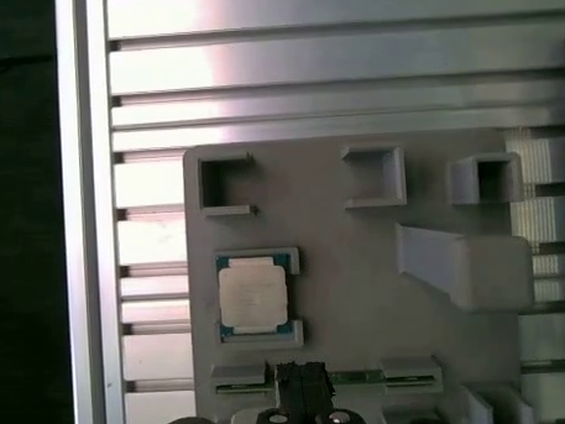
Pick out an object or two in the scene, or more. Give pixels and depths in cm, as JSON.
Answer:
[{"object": "memory stick", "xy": [364, 376], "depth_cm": 32.2}]

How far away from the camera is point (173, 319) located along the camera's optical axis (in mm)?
341

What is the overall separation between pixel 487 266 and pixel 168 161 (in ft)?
0.735

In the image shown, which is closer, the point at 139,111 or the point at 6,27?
the point at 139,111

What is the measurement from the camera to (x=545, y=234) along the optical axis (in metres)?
0.336

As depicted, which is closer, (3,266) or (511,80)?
(511,80)

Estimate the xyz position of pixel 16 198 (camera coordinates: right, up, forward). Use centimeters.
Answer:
(-65.2, 3.3, 117.7)

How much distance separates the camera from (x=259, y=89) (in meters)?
0.338

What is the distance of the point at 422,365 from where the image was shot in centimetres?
31.6

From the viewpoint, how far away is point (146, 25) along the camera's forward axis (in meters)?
0.338

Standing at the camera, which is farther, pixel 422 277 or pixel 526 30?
pixel 526 30

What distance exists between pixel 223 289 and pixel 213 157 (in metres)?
0.085

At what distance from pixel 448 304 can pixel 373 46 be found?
0.183 meters

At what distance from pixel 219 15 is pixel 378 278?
0.696 ft

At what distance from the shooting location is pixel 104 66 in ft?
1.109

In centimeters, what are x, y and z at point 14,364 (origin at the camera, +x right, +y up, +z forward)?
(-65.0, -36.8, 117.5)

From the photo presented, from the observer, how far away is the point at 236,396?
32.6 cm

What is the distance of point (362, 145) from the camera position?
292mm
